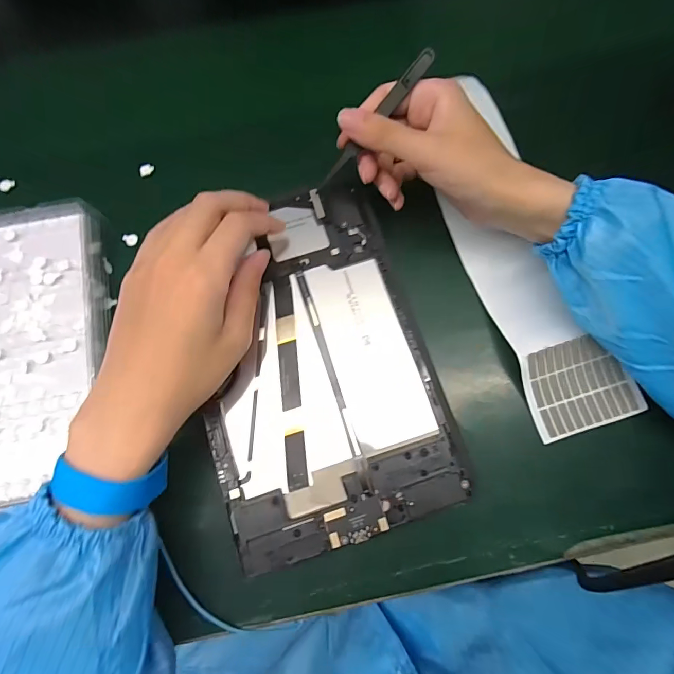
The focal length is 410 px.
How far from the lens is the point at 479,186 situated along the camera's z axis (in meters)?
0.261

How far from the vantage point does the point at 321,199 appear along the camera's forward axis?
29.7cm

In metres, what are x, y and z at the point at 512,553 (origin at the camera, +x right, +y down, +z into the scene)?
(0.117, 0.144, 0.271)

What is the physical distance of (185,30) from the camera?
0.643 meters

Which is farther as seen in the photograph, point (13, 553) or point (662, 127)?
point (662, 127)

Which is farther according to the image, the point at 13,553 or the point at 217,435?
the point at 217,435

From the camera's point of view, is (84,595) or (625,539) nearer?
(84,595)

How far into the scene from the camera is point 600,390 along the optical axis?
0.295m

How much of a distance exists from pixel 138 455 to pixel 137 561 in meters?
0.061

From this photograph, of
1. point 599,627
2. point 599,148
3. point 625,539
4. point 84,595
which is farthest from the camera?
point 599,148

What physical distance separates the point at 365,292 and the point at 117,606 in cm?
23.1

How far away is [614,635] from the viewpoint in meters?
0.211

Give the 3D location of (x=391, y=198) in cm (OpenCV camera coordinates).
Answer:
(3.9, -10.0, 29.3)

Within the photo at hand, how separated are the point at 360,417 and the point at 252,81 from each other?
0.696 meters

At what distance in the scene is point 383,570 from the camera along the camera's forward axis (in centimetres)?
27.0

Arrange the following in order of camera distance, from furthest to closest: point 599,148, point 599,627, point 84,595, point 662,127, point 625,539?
point 599,148
point 662,127
point 625,539
point 599,627
point 84,595

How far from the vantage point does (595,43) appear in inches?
18.55

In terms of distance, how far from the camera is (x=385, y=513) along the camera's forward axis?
252mm

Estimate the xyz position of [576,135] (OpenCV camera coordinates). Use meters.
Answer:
(0.306, -0.258, 0.521)

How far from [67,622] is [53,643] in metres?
0.011

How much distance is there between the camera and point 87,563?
0.664 feet

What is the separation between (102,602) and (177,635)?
7.7 centimetres

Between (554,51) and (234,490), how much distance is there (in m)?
0.617
